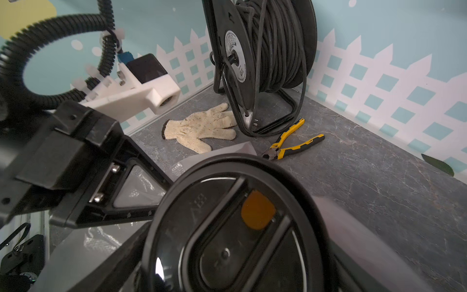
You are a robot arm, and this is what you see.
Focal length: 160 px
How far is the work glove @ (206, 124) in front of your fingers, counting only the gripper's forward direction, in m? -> 0.379
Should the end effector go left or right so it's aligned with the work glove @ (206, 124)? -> left
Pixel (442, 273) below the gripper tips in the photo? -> yes
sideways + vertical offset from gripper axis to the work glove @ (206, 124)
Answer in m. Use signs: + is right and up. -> -0.070, -0.080
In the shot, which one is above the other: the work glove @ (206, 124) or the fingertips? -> the work glove @ (206, 124)
